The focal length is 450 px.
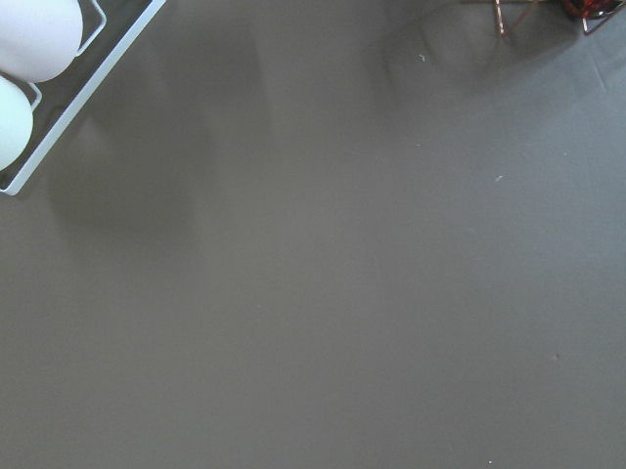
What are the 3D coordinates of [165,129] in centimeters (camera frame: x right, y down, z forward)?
(-13.0, -9.5, 40.0)

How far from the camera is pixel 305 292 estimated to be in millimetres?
390

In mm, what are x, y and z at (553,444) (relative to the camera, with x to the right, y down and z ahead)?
(206, 178, 390)

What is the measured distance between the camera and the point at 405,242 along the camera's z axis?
0.404 m

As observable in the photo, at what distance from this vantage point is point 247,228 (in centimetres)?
39.3

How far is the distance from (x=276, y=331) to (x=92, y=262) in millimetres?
163

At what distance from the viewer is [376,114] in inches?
16.50

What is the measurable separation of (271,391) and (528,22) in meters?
0.425

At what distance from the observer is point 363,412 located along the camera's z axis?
0.379 m

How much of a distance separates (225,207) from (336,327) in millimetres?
141

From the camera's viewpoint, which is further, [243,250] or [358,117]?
[358,117]

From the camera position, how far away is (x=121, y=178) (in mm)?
390

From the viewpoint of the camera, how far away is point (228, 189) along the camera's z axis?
0.397 meters

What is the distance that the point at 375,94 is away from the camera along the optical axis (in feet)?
1.384

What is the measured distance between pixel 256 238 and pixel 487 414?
24.9cm

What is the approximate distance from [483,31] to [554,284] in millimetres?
250

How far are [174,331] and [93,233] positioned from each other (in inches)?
4.23

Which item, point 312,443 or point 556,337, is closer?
point 312,443

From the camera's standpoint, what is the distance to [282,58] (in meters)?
0.419

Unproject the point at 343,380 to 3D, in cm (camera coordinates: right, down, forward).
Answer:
(2.5, 12.1, 38.2)
